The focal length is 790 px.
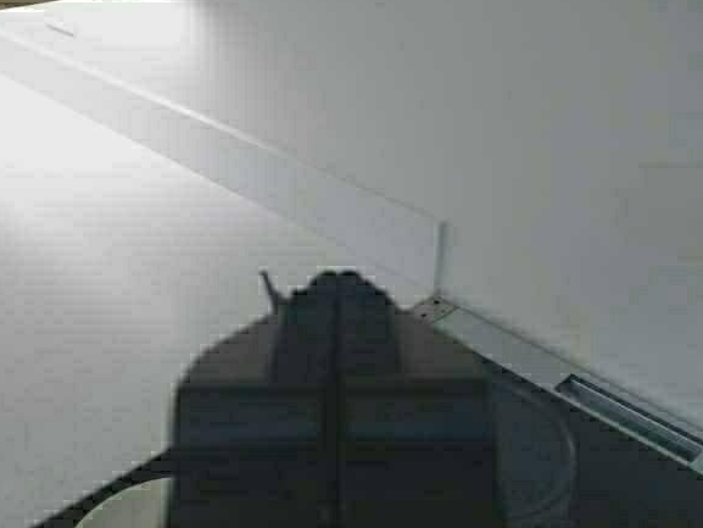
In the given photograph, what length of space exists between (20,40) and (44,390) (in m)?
1.042

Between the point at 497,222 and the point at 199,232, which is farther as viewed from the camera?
the point at 199,232

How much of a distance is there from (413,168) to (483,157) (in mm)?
105

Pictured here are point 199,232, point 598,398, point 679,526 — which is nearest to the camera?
point 679,526

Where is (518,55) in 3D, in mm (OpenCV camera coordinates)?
(168, -210, 779)

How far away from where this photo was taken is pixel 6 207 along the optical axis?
1.140 metres

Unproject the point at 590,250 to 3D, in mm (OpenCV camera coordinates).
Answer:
(246, -14, 802)

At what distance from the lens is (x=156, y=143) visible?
1.333 metres

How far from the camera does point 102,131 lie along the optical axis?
1417 millimetres

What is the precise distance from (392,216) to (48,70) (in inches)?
35.67

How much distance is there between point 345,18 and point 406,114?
0.454 feet

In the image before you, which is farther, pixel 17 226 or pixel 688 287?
pixel 17 226

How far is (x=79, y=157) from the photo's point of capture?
1306 millimetres

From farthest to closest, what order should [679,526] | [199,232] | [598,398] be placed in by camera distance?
[199,232] > [598,398] > [679,526]

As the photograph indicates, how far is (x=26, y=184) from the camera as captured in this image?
120.8cm

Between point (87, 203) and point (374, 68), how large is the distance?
0.498 meters

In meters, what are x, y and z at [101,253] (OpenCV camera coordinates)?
(-0.326, -0.014, 1.028)

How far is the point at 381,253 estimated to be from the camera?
102.3 centimetres

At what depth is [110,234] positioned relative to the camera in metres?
1.072

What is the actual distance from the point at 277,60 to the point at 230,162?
0.698ft

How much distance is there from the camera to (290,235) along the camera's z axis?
1086 millimetres

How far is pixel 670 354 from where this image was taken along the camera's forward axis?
0.780m
